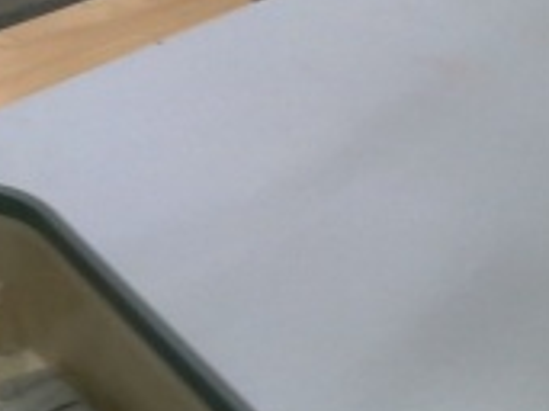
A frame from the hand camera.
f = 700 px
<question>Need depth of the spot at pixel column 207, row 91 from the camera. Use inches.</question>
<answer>roughly 17.8 in</answer>
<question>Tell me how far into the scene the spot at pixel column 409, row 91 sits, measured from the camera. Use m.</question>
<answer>roughly 0.489 m</answer>
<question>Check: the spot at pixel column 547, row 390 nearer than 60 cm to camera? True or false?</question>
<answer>true</answer>
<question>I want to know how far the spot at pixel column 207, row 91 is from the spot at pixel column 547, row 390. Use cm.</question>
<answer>roughly 25.8 cm</answer>
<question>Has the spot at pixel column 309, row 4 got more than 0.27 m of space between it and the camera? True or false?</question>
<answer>true</answer>
